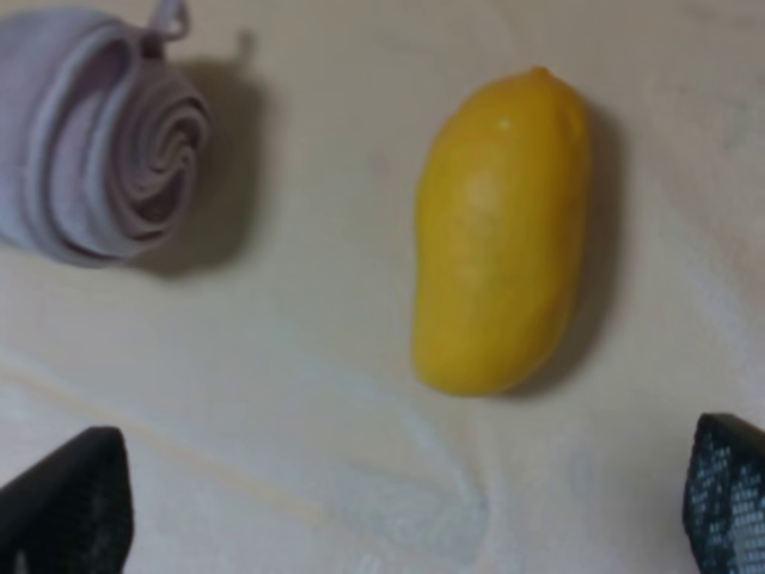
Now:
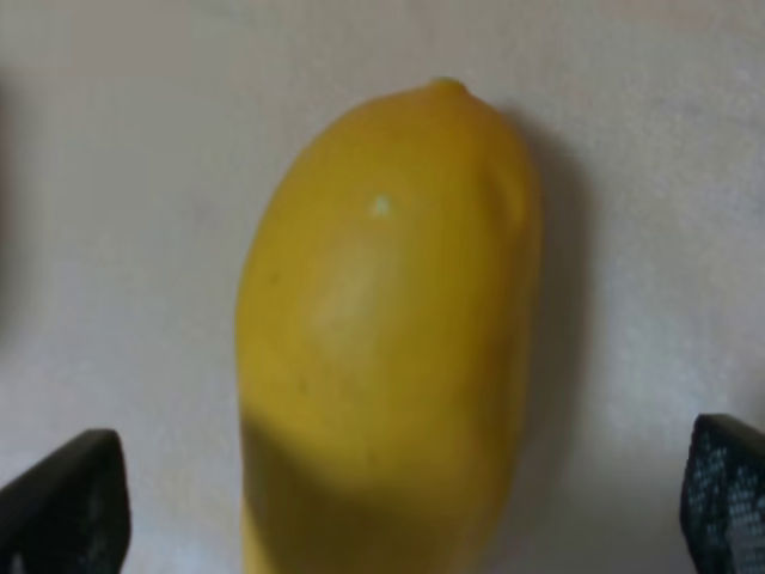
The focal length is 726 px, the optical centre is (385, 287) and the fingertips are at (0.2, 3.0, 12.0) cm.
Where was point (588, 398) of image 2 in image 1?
[621, 272]
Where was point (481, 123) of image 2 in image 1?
[556, 87]
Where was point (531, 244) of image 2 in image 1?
[584, 153]
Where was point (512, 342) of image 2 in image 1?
[572, 207]
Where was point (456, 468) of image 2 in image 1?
[539, 273]
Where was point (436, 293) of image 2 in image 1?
[531, 171]
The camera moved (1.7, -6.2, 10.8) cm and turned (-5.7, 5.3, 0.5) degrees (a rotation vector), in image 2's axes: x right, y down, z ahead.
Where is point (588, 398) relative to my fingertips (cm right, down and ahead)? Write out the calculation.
In image 1: (621, 272)
Lens distortion: small
Without the rotation = (621, 272) rotated by (5.7, -5.3, -0.5) degrees = (550, 199)
Shift in y = 199 - 398 = -199 px
Pixels from centre = 199 - 287 = -88 px
Depth = (focal length * move down - pixels from centre * move ahead) / shift = (726 * (-6.2) - (-88) * 10.8) / (-199) = (-4501.2 - (-950.4)) / (-199) = -3550.8 / (-199) = 17.8 cm
Right of the camera = (x - centre x) * depth / focal length = (588 - 385) * 17.8 / 726 = 5.0 cm
Down from the camera = (y - centre y) * depth / focal length = (398 - 287) * 17.8 / 726 = 2.7 cm
From the fingertips = (right, down, depth) - fingertips = (5.0, 2.7, 17.8) - (0.2, 3.0, 12.0) = (4.8, -0.3, 5.8) cm
Between the fingers? no
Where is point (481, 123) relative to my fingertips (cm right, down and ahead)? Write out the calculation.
In image 1: (556, 87)
Lens distortion: small
Without the rotation = (556, 87) rotated by (5.7, -5.3, -0.5) degrees = (489, 10)
Shift in y = 10 - 123 = -113 px
Pixels from centre = 10 - 287 = -277 px
Depth = (focal length * move down - pixels from centre * move ahead) / shift = (726 * (-6.2) - (-277) * 10.8) / (-113) = (-4501.2 - (-2991.6)) / (-113) = -1509.6 / (-113) = 13.4 cm
Right of the camera = (x - centre x) * depth / focal length = (481 - 385) * 13.4 / 726 = 1.8 cm
Down from the camera = (y - centre y) * depth / focal length = (123 - 287) * 13.4 / 726 = -3.0 cm
From the fingertips = (right, down, depth) - fingertips = (1.8, -3.0, 13.4) - (0.2, 3.0, 12.0) = (1.6, -6.0, 1.4) cm
Between the fingers? no
